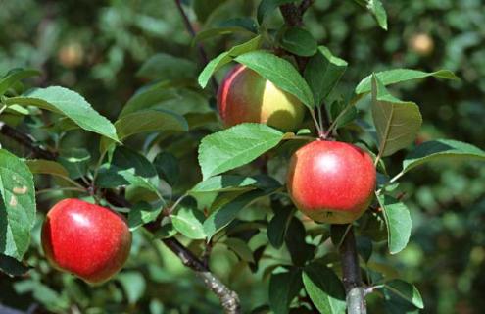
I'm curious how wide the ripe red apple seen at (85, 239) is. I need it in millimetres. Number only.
75
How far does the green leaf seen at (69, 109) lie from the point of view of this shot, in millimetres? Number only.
991
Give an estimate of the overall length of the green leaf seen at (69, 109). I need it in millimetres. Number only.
89
